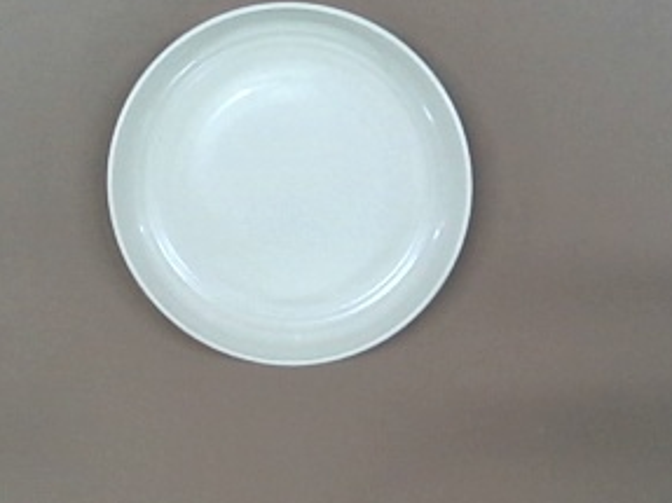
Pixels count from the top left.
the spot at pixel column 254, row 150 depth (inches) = 20.0
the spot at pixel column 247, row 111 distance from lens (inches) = 19.8
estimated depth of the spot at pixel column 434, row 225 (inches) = 20.0
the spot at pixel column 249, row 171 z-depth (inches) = 20.1
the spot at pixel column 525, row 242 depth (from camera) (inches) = 20.6
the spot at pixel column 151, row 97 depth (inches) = 19.3
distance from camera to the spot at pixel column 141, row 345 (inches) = 21.1
